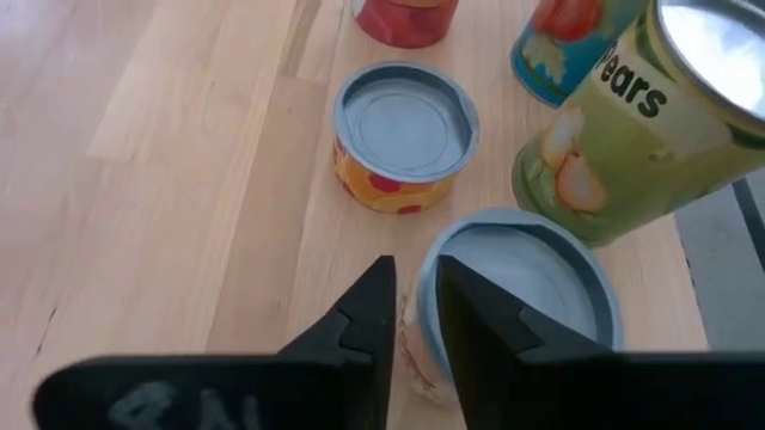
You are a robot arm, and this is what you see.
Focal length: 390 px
**Which way, left or right, should the blue-topped can located at (521, 277) be pushed, as seen from the camera, to bring it to the middle of the picture? Answer in JSON.**
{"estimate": "left"}

**Cropping away the upper part of the picture bit by bit, which of the small yellow-red can located at (407, 139) or the blue-topped can located at (521, 277) is the last to remain? Answer in JSON.**
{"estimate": "the blue-topped can"}

